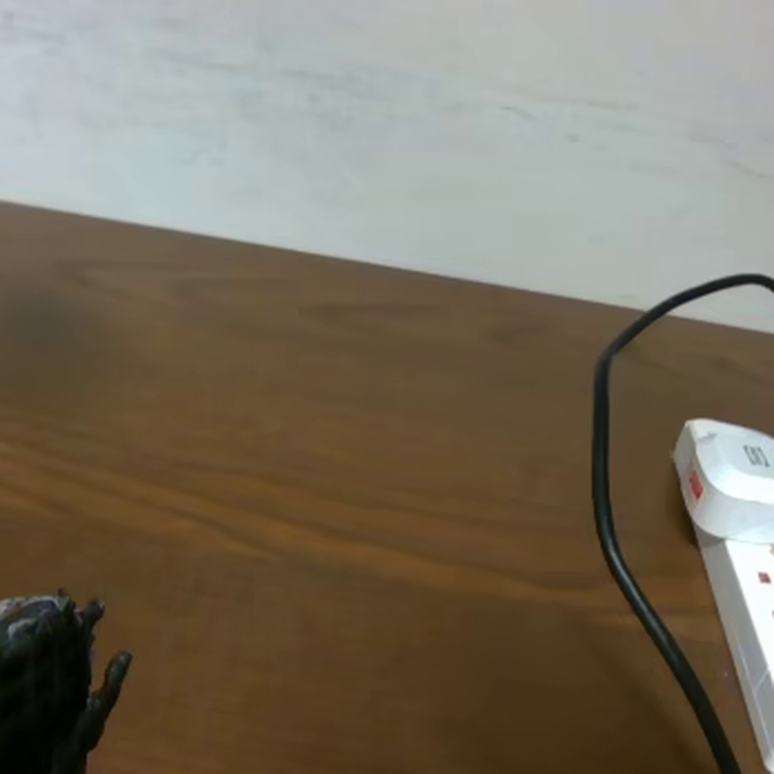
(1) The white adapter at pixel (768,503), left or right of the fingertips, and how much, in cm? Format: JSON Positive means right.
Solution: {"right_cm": 15.1}
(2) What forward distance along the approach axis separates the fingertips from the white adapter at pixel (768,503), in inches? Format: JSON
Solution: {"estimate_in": 8.2}
